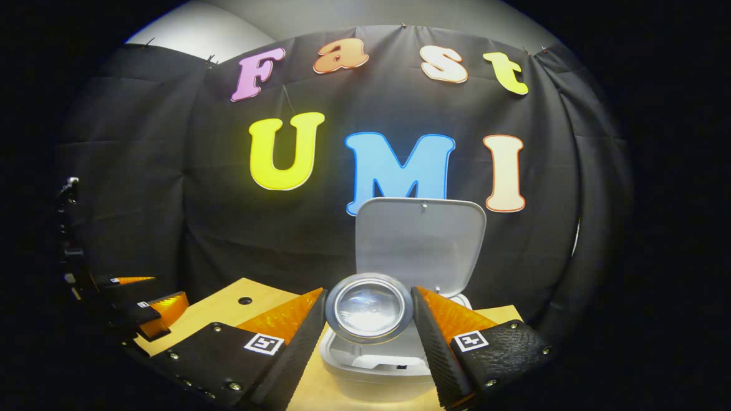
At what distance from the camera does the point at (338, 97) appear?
That's 581 millimetres.
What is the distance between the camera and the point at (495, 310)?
The point at (495, 310) sits about 517 millimetres away.
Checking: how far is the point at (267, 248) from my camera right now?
Roughly 675 millimetres.
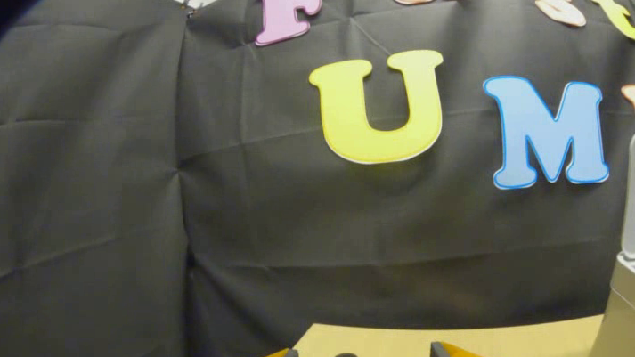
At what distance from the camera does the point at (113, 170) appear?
That's 711 millimetres.
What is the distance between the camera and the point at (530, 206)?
The point at (530, 206) sits about 533 millimetres away.
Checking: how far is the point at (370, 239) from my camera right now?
Roughly 679 millimetres.
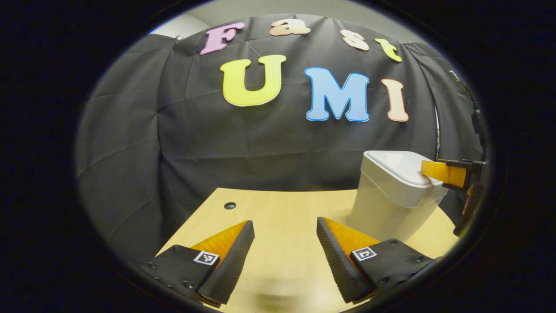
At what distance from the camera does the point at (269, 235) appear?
That's 382 millimetres.
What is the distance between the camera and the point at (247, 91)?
The point at (247, 91) sits about 530 millimetres away.
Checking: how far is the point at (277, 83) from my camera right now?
Roughly 516 millimetres.
